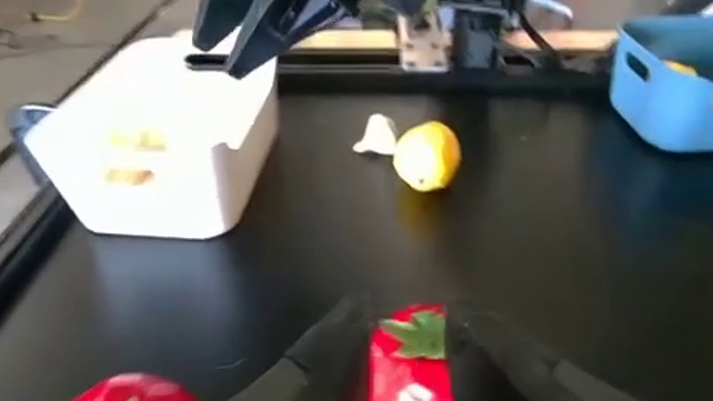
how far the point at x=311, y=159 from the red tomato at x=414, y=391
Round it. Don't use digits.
Twenty-eight centimetres
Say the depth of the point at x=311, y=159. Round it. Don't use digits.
Forty-six centimetres
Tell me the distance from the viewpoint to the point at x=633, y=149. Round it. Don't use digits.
Forty-six centimetres
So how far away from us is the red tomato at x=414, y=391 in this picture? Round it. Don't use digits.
Twenty-two centimetres
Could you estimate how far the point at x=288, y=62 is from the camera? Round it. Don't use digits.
Sixty-one centimetres
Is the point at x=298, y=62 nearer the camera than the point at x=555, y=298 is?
No
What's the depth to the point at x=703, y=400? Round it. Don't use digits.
Twenty-six centimetres
